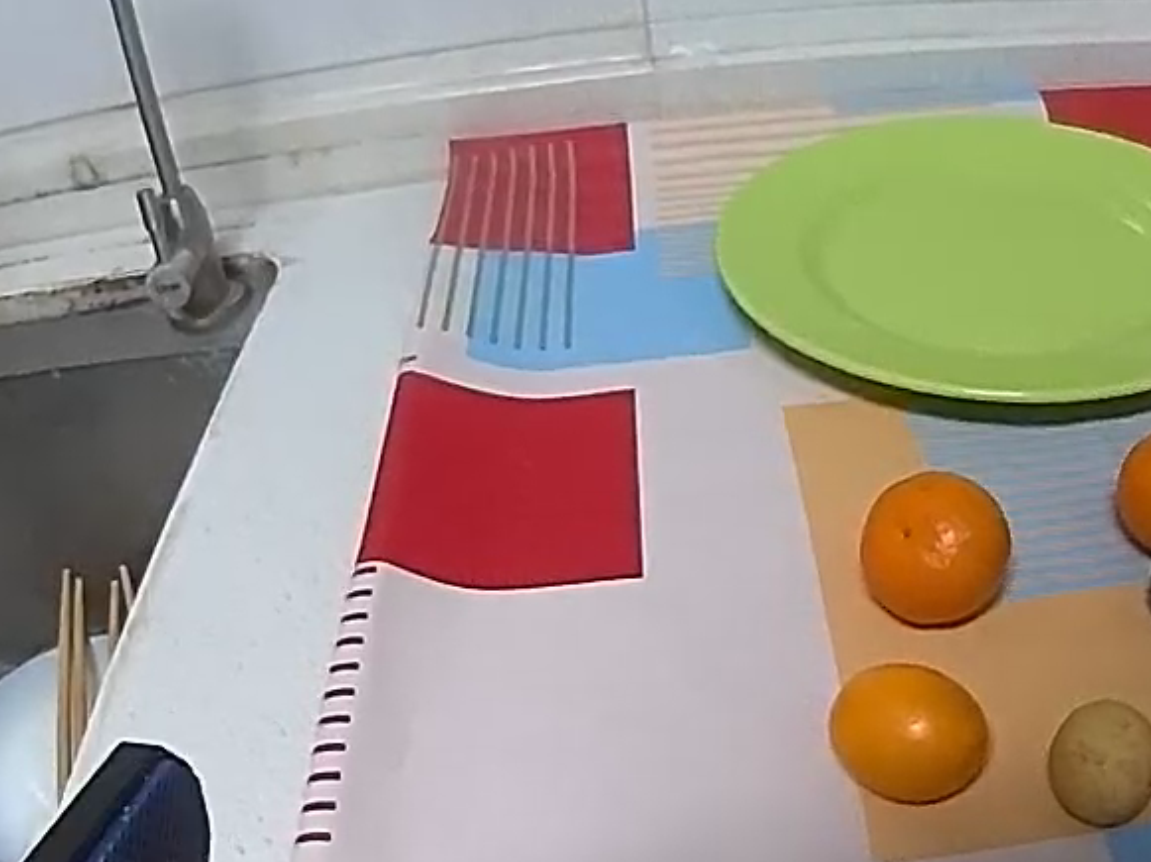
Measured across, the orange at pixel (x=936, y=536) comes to 4.0 cm.
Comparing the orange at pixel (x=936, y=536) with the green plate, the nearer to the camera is the orange.
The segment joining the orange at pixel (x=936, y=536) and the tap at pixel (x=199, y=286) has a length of 37.3 cm.
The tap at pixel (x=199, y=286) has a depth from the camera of 52.3 cm.
